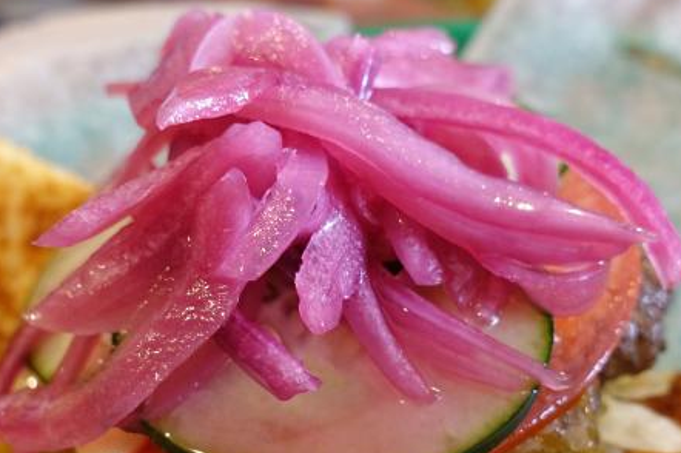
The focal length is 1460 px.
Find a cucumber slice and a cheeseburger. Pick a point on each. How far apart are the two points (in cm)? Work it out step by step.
Cucumber slice: at (347, 419), depth ≈ 18.6 cm
Cheeseburger: at (352, 381), depth ≈ 18.8 cm
Gap in the image plane ≈ 0.5 cm
Depth gap = 18.8 - 18.6 = 0.2 cm
Total distance = √(gap in the image plane² + depth gap²) = √(0.5² + 0.2²) = 0.5 cm
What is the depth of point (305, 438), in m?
0.185
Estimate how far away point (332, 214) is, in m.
0.183
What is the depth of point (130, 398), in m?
0.184
